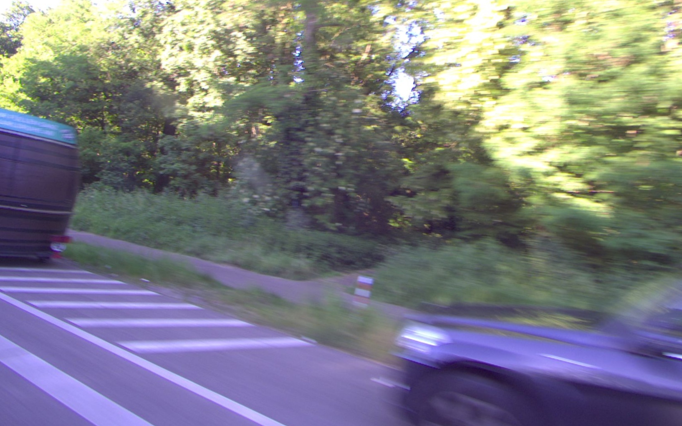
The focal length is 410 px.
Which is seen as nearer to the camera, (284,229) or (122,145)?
(284,229)

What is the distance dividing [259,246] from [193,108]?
1306 cm

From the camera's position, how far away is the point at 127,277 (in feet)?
27.0

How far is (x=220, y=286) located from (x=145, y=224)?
6.81 metres

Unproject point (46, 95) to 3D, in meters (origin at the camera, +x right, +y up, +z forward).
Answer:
(-16.18, 6.19, 23.00)

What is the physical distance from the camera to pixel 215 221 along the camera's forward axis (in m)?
13.5

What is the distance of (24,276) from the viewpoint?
274 inches

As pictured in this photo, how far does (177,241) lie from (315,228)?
477 centimetres

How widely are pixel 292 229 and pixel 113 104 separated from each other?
1437cm

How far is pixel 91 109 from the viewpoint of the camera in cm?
2201

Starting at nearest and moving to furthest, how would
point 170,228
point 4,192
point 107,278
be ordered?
point 4,192 → point 107,278 → point 170,228

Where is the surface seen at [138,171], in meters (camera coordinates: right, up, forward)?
(-12.09, 2.38, 24.81)

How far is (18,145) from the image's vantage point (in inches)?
282

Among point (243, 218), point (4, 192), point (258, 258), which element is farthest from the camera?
point (243, 218)

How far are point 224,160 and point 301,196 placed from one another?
24.7 ft

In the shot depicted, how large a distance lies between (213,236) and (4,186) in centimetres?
637

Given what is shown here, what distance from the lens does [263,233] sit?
487 inches

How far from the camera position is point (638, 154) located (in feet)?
29.9

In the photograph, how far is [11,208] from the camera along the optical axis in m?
7.09

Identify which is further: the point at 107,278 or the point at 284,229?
the point at 284,229

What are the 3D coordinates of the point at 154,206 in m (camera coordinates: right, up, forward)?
(-7.06, 0.22, 15.65)

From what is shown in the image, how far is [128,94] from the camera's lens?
2247cm

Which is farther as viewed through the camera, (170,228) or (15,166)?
(170,228)
